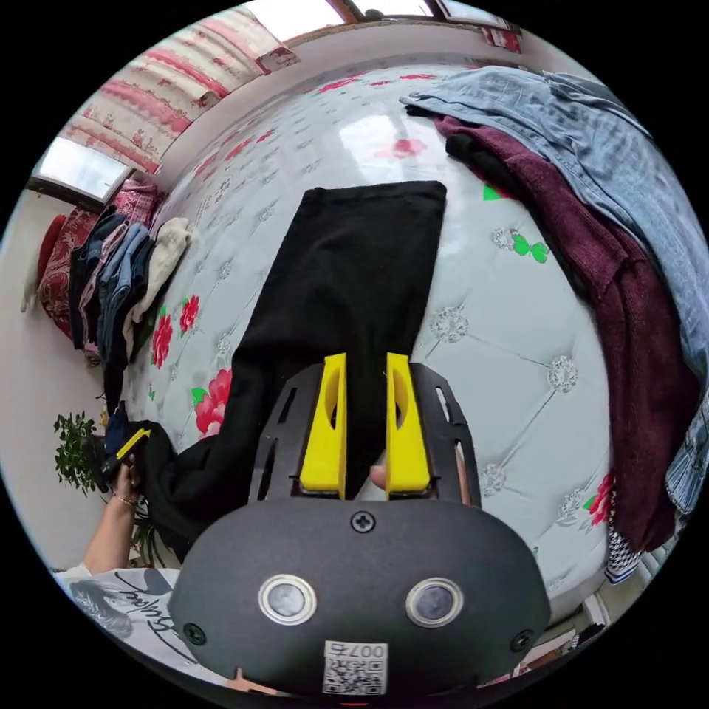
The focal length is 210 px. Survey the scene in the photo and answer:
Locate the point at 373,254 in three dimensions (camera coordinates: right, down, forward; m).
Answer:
(0.019, -0.112, 0.201)

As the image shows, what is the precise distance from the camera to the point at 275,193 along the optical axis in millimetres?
291

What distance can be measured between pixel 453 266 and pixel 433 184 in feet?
0.409

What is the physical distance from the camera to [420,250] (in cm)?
18.6

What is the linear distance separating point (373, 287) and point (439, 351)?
88 mm

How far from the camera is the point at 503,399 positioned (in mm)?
147

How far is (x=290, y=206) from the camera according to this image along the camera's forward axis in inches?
10.55

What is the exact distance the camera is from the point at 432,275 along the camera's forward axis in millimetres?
182

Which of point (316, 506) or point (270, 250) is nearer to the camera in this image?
point (316, 506)

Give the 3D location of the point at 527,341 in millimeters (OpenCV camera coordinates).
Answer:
(153, -17, 145)

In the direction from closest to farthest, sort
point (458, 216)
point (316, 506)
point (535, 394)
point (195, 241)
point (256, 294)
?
point (316, 506), point (535, 394), point (458, 216), point (256, 294), point (195, 241)

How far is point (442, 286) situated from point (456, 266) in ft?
0.091

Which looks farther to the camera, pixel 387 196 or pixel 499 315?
pixel 387 196

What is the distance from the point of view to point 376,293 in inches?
7.58

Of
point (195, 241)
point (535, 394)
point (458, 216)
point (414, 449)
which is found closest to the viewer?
point (414, 449)

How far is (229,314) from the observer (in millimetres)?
277

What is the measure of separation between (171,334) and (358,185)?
0.474 meters

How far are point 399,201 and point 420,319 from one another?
155 millimetres

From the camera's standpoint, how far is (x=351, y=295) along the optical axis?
196mm

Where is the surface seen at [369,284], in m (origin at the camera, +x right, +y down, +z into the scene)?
(0.015, -0.075, 0.196)

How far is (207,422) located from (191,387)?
3.17 inches

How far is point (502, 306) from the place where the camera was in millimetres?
156

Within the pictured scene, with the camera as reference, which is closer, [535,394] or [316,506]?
[316,506]
